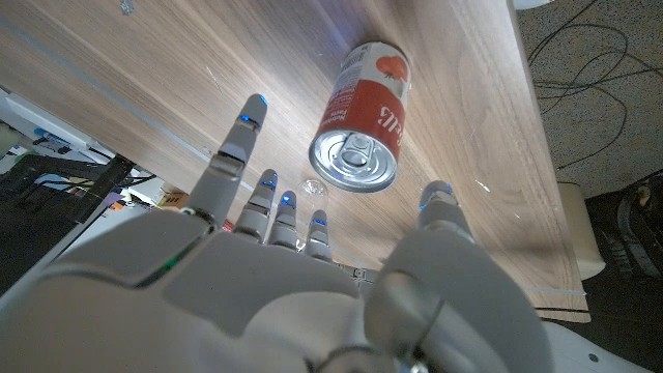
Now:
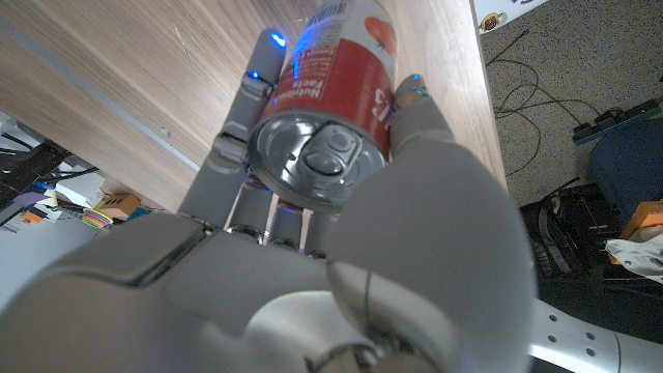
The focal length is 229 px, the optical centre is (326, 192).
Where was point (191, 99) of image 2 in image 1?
[225, 124]
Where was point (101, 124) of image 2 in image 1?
[155, 143]
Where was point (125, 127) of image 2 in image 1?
[174, 146]
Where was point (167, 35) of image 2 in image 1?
[200, 73]
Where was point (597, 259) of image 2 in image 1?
out of view
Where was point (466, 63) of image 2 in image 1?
[508, 86]
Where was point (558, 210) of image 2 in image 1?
[647, 202]
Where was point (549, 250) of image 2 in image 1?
[630, 248]
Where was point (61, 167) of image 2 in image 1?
[132, 173]
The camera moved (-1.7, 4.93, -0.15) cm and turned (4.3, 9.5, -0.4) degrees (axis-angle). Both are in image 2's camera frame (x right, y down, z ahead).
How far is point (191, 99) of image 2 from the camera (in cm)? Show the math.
In image 1: (225, 124)
Lens distortion: small, but non-square pixels can throw off triangulation
Depth ~ 32.3 cm
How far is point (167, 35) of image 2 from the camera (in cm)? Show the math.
In image 1: (200, 73)
Lens distortion: small, but non-square pixels can throw off triangulation
Depth ~ 26.1 cm
